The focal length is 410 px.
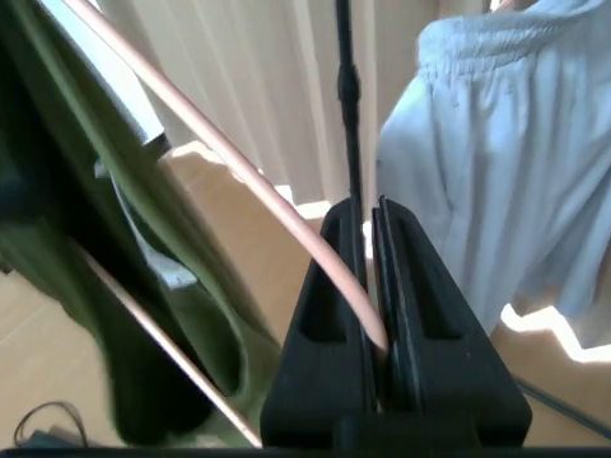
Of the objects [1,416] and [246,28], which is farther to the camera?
[1,416]

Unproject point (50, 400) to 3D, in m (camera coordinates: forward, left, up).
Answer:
(1.263, 0.736, -0.497)

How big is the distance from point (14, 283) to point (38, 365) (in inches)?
15.19

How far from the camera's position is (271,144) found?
120.2cm

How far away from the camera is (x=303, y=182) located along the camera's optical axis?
4.198 ft

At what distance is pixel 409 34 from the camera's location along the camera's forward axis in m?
0.710

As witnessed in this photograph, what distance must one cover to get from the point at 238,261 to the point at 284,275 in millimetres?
173

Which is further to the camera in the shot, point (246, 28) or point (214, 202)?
point (214, 202)

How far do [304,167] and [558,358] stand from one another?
0.840m

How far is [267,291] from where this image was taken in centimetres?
129.7

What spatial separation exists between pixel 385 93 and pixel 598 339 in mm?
823

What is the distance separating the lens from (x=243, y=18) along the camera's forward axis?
884mm

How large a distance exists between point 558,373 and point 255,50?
1058mm

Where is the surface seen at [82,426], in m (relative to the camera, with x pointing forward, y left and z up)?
(1.192, 0.611, -0.545)

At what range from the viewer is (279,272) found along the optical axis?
4.353 ft

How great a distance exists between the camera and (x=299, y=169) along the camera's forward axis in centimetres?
123.3

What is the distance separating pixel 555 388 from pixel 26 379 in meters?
1.495

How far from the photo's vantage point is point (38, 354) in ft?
4.477

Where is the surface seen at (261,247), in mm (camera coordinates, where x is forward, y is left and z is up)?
(1395, 139, -60)

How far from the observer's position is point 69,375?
129.7cm
